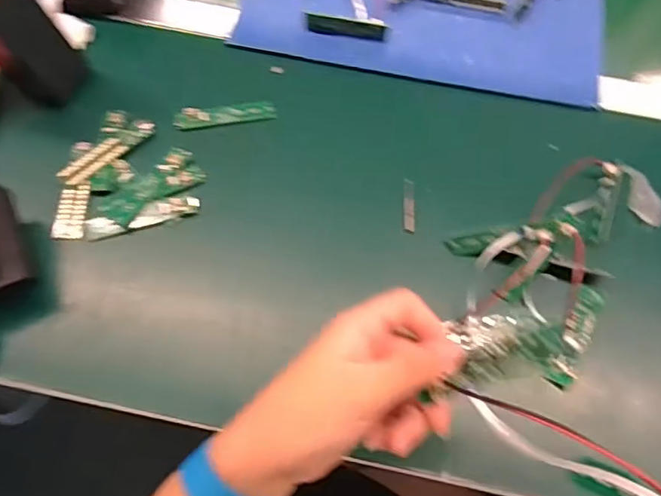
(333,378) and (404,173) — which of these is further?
(404,173)

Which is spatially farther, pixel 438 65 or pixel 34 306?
pixel 438 65

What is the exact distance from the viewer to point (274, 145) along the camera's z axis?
484mm

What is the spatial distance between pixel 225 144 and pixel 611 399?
367mm

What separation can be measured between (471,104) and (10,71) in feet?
1.41

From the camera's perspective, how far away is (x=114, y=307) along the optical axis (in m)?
0.42

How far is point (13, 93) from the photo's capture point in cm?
50.8

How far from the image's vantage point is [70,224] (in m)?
0.45

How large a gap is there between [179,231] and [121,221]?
0.05 metres

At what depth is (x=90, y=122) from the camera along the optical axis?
0.50 m

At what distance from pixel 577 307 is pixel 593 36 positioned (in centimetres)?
28.6

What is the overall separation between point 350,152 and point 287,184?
0.06 meters

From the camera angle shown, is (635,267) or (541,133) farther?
(541,133)

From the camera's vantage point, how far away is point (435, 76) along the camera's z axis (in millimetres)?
515

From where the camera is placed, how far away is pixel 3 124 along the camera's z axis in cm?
48.7

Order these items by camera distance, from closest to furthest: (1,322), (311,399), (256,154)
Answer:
(311,399)
(1,322)
(256,154)

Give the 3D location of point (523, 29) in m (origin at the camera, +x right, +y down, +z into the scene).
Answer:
(0.193, -0.219, 0.536)

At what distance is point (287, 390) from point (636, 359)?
0.969 feet

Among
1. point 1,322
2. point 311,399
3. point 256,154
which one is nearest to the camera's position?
point 311,399

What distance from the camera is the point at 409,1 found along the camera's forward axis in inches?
21.49

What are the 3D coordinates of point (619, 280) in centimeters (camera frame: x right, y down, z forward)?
(22.8, 2.6, 43.3)

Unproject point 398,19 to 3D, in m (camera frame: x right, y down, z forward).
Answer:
(0.067, -0.227, 0.536)

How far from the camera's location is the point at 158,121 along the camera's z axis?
48.9 cm
